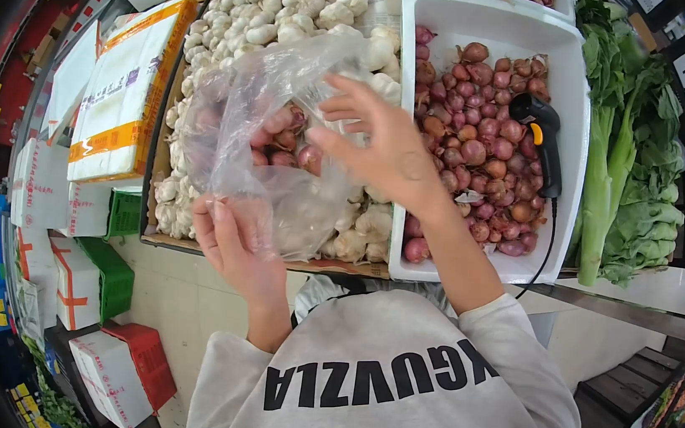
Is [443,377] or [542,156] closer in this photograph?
[443,377]

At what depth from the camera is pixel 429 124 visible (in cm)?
35.5

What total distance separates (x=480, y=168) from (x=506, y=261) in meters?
0.164

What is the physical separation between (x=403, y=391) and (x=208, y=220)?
8.53 inches

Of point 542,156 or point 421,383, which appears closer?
point 421,383

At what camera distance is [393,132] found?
0.586 ft

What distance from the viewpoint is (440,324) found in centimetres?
25.6

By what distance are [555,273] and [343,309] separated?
34.4 cm

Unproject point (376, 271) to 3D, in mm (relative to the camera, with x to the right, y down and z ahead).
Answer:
(50, 85, 371)

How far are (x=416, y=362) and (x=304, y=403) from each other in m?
0.109

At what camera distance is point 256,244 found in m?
0.196

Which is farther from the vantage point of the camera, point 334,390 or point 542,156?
point 542,156

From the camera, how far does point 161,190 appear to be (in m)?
0.432

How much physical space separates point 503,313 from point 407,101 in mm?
274

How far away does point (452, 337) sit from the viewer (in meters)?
0.228

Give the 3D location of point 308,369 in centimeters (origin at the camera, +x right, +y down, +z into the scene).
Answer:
(-3.4, 14.9, 21.5)

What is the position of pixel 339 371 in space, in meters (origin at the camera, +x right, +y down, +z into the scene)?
(-0.004, 0.147, 0.210)

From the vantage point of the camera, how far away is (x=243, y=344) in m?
0.276

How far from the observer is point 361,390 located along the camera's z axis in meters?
0.188

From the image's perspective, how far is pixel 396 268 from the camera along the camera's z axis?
14.13 inches

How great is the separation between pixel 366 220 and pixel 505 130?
0.857ft
